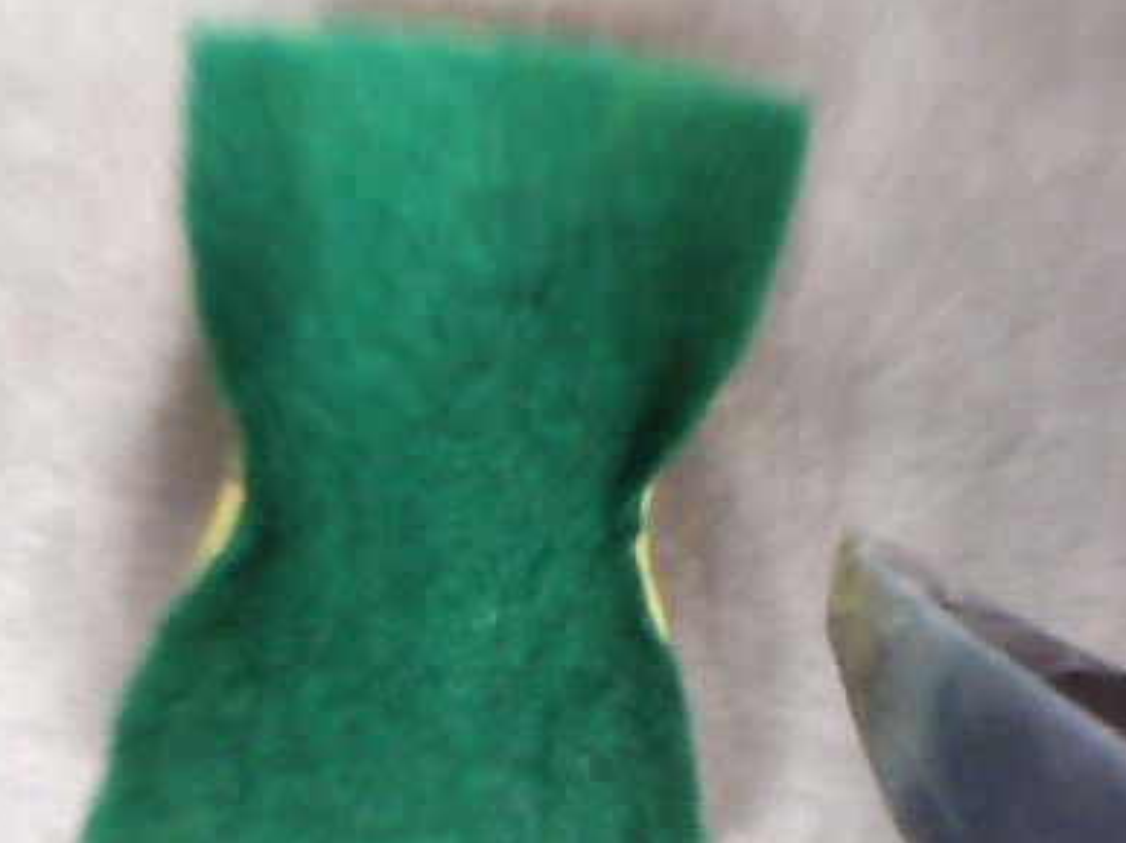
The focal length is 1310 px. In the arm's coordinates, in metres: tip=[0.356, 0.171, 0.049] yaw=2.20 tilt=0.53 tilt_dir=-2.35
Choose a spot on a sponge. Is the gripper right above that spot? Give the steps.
Sponge: pixel (441, 640)
Spot straight below the gripper: (379, 564)
Gap right in the image: about 0.006 m
Gap up in the image: about -0.007 m
Image right, in the arm's axes = (cos(yaw), sin(yaw)) = (cos(2.20), sin(2.20)) = (-0.589, 0.808)
Image up, in the arm's axes = (-sin(yaw), cos(yaw)) = (-0.808, -0.589)
Move = gap right * image right + gap up * image up = 0.006 * (-0.589, 0.808) + (-0.007) * (-0.808, -0.589) = (0.002, 0.009) m
Goal = tip + move = (0.356, 0.171) + (0.002, 0.009) = (0.358, 0.180) m
Length of the move = sqrt(0.002^2 + 0.009^2) = 0.009 m
Lined up (within 0.02 m)? 0.009 < 0.02, so yes
